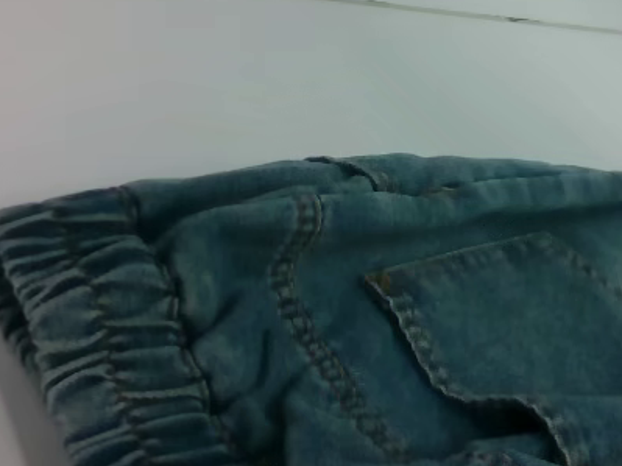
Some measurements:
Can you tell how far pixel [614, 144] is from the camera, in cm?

49.4 cm

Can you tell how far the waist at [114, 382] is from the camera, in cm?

25.4 cm

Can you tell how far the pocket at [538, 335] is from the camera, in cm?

35.0 cm

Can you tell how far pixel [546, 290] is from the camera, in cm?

36.9 cm

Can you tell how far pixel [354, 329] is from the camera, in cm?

31.1 cm

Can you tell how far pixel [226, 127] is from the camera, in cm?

36.4 cm

